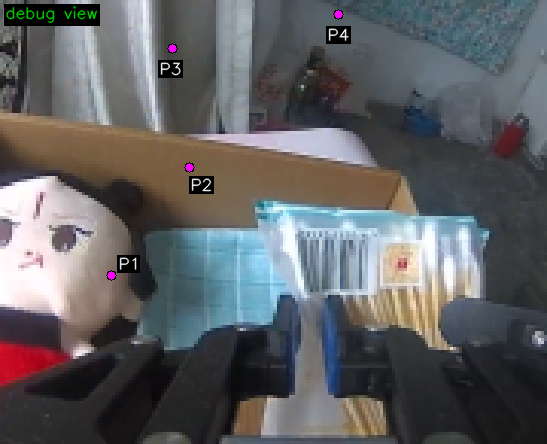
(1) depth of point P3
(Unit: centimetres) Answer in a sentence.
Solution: In this image, the depth of point P3 is roughly 91.6 cm.
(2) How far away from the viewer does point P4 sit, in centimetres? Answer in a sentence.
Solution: The photo places point P4 at a depth of 160.7 cm.
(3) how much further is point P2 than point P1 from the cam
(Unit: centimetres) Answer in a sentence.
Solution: Relative to point P1, point P2 is further back by 7.7 cm.
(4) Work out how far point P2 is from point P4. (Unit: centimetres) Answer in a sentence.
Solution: Point P2 and point P4 are 143.8 cm apart.
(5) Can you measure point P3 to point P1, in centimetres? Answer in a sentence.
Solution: As the crow flies, point P3 to point P1 is 72.2 cm.
